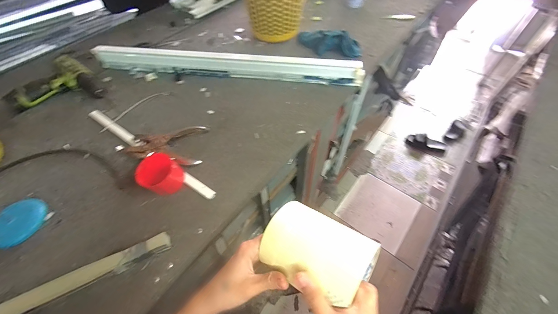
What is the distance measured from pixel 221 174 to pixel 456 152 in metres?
1.768

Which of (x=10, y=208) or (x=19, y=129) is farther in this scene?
(x=19, y=129)

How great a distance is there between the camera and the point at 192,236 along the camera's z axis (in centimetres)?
40.0

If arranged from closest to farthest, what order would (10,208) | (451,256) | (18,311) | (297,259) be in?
1. (297,259)
2. (18,311)
3. (10,208)
4. (451,256)

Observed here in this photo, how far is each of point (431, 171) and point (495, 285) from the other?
4.445ft

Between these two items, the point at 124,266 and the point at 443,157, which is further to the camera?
the point at 443,157

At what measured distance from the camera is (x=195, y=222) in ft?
1.363

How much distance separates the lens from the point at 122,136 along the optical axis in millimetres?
530

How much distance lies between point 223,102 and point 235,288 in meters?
0.440

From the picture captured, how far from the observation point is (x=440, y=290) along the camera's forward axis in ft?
3.394

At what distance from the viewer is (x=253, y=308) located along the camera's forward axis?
1.210 metres

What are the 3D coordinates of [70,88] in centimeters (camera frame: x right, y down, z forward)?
(-55.7, -18.2, 63.3)

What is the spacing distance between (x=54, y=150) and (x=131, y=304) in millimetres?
387

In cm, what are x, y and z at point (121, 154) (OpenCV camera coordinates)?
(-33.1, -0.4, 49.9)

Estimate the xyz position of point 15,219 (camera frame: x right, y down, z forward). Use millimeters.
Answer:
(-455, 108, 410)

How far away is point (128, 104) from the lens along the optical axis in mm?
604

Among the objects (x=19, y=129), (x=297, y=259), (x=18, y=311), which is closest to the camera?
(x=297, y=259)

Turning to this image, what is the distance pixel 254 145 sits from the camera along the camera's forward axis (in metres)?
0.511

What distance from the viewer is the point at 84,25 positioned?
1278 millimetres

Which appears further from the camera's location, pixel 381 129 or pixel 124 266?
pixel 381 129

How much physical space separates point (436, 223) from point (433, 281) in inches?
13.52

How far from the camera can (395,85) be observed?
5.128ft

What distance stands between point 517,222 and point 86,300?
2.632ft
